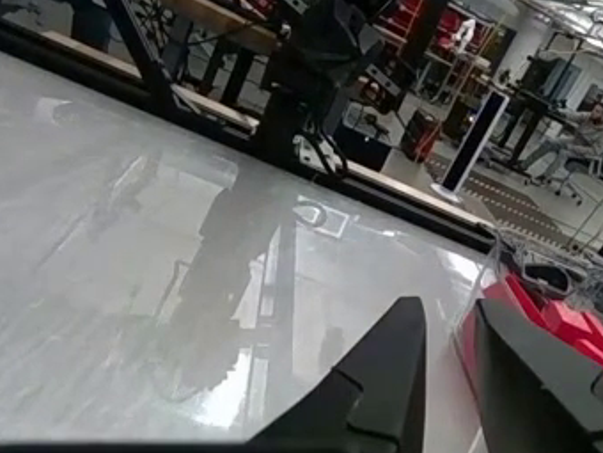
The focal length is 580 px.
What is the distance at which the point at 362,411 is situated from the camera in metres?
0.06

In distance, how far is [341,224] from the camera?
25.97 inches

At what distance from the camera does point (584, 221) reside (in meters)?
4.60

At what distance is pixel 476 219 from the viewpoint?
867 mm

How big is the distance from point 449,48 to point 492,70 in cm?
41.6

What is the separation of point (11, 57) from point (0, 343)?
1.608 feet

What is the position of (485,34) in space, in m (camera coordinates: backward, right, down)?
(-4.856, 1.608, -1.676)

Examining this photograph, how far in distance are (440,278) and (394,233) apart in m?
0.10

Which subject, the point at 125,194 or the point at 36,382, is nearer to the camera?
the point at 36,382

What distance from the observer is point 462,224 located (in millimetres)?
807

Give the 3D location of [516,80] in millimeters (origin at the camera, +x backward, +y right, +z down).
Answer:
(-4929, 1929, -1304)

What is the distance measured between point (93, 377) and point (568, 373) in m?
0.29

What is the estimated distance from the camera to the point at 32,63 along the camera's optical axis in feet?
2.33

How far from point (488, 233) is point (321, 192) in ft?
0.88

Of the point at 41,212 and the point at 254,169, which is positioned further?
the point at 254,169

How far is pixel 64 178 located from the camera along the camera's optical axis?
49.2 centimetres

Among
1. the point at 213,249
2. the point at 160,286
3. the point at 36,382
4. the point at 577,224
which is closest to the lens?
the point at 36,382

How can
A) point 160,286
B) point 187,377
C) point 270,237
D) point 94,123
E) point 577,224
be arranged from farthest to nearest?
point 577,224 → point 94,123 → point 270,237 → point 160,286 → point 187,377

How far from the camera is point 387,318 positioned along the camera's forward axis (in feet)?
0.30

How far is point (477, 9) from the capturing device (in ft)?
16.67

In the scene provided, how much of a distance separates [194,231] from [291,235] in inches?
4.29

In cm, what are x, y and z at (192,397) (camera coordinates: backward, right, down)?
(-32.9, -5.9, 9.4)

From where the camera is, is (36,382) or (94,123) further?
(94,123)
